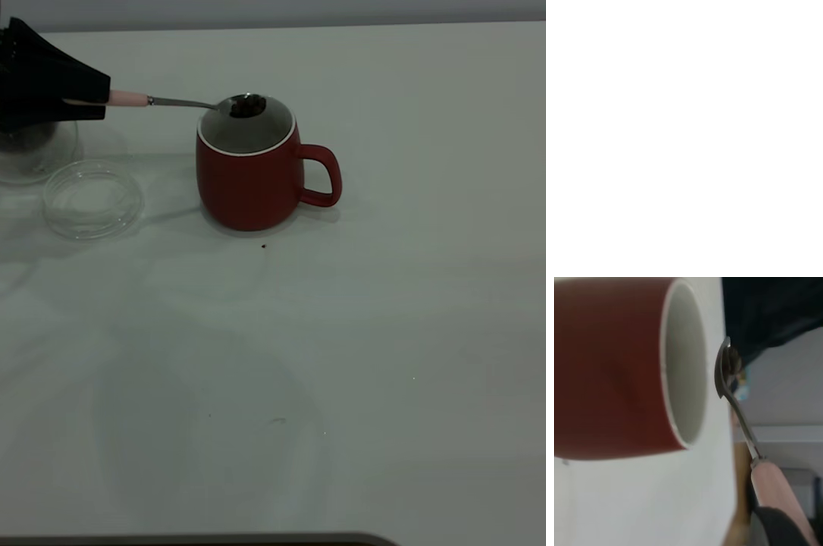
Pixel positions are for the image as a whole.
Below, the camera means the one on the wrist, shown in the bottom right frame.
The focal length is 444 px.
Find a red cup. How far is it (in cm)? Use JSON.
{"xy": [587, 368], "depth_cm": 18.8}
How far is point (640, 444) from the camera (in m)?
0.20
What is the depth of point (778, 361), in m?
1.53
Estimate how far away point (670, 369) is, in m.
0.24
